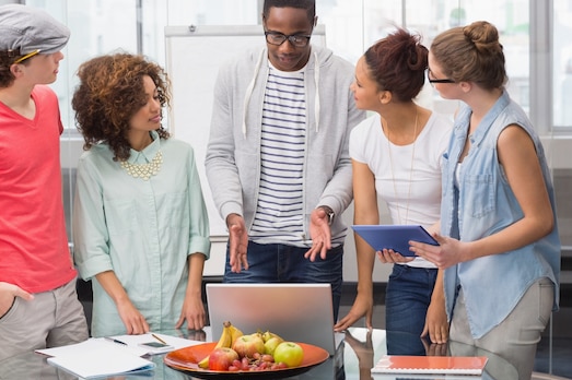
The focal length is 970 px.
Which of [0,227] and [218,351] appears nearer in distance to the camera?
[218,351]

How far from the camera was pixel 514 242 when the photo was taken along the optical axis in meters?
2.44

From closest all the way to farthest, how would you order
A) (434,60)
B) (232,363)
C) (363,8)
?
(232,363) < (434,60) < (363,8)

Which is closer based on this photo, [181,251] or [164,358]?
[164,358]

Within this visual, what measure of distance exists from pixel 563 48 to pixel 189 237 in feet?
8.49

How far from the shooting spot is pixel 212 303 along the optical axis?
7.93ft

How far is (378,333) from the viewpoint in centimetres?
265

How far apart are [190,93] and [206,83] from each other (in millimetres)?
110

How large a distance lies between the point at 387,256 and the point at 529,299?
39 centimetres

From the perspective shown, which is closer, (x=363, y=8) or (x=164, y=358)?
(x=164, y=358)

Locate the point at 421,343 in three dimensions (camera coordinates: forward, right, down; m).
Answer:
(2.58, 0.36, 0.41)

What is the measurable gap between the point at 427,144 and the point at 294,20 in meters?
0.54

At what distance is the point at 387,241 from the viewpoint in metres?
2.44

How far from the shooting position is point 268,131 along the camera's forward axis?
307cm

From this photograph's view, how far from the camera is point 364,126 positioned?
9.65 ft

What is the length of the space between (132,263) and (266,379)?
784 mm

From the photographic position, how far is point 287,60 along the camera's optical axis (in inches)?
117

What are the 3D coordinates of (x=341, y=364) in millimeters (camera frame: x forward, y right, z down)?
(2329, 134, 418)

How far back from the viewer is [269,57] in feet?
10.0

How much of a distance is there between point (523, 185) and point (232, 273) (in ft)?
3.50

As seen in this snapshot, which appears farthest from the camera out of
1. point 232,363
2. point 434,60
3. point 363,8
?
point 363,8

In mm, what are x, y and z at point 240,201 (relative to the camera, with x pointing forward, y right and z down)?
(3022, -144, 36)

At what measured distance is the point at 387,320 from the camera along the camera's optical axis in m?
2.86
